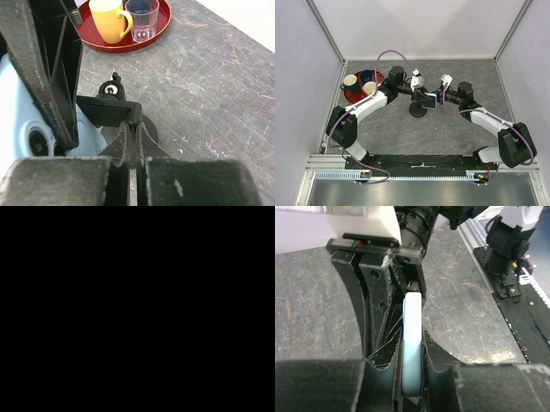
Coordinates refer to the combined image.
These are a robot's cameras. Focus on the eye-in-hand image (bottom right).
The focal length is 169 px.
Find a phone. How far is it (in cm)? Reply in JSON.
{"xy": [412, 313], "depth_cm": 11.3}
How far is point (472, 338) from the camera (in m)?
0.380
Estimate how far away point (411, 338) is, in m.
0.105
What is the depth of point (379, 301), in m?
0.144
